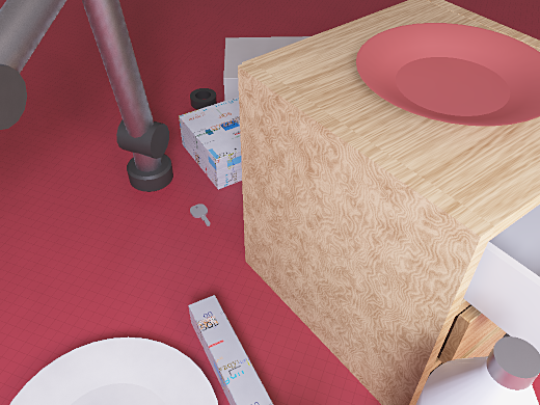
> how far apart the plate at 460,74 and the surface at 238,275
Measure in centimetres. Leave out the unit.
41.1
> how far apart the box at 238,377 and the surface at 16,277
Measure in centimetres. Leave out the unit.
38.5
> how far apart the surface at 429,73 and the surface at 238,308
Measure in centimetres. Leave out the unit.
39.7
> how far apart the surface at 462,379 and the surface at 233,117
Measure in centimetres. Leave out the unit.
67.7
